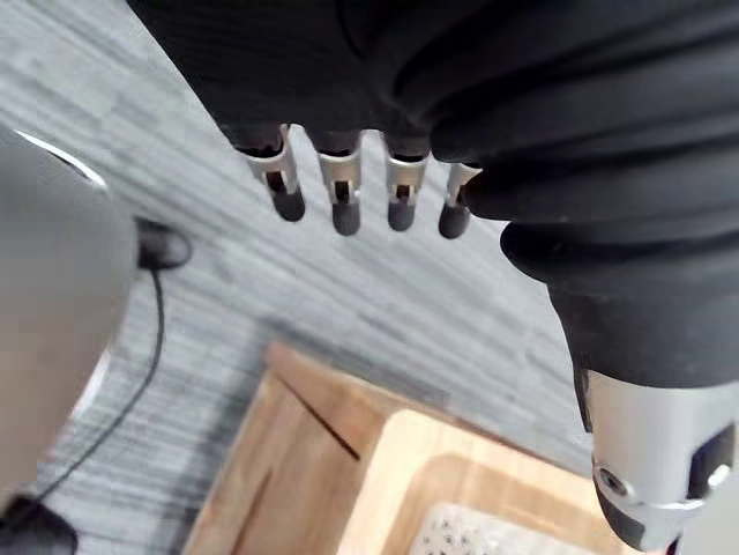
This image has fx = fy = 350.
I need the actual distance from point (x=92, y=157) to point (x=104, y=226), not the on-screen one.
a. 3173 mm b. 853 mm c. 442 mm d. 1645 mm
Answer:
c
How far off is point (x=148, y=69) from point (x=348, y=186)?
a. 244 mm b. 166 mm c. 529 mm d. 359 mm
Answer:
c
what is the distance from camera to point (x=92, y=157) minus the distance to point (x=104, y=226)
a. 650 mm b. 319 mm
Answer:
b
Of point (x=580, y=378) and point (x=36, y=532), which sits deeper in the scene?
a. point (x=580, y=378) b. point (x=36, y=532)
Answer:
b
